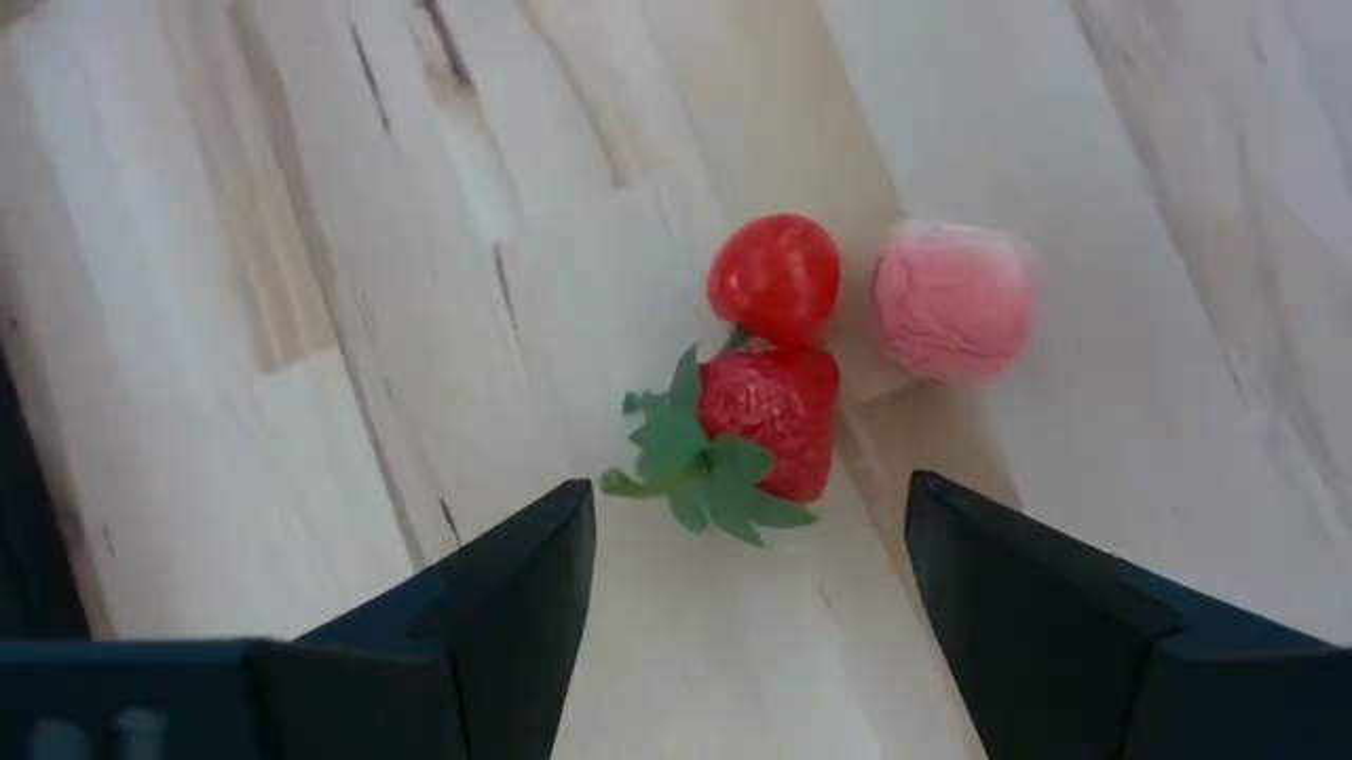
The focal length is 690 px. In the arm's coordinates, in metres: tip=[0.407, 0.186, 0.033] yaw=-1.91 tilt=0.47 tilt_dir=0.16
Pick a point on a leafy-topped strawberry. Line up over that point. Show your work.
Leafy-topped strawberry: pixel (765, 423)
Where the gripper would land: (754, 500)
Gap right in the picture ≈ 0.003 m
Gap up in the picture ≈ 0.014 m
Picture right, in the arm's axes = (cos(yaw), sin(yaw)) = (cos(-1.91), sin(-1.91)) = (-0.333, -0.943)
Picture up, in the arm's axes = (-sin(yaw), cos(yaw)) = (0.943, -0.333)
Move = gap right × picture right + gap up × picture up = 0.003 × (-0.333, -0.943) + 0.014 × (0.943, -0.333) = (0.012, -0.007) m
Goal = tip + move = (0.407, 0.186) + (0.012, -0.007) = (0.419, 0.179) m
Distance to move = √(0.012² + (-0.007)²) = 0.014 m
Lined up before moving (within 0.02 m)? 0.014 < 0.02, so yes
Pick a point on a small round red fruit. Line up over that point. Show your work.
Small round red fruit: pixel (772, 275)
Where the gripper would land: (754, 500)
Gap right in the picture ≈ 0.003 m
Gap up in the picture ≈ 0.039 m
Picture right, in the arm's axes = (cos(yaw), sin(yaw)) = (cos(-1.91), sin(-1.91)) = (-0.333, -0.943)
Picture up, in the arm's axes = (-sin(yaw), cos(yaw)) = (0.943, -0.333)
Move = gap right × picture right + gap up × picture up = 0.003 × (-0.333, -0.943) + 0.039 × (0.943, -0.333) = (0.036, -0.016) m
Goal = tip + move = (0.407, 0.186) + (0.036, -0.016) = (0.443, 0.170) m
Distance to move = √(0.036² + (-0.016)²) = 0.039 m
Lined up before moving (within 0.02 m)? 0.039 ≥ 0.02, so no
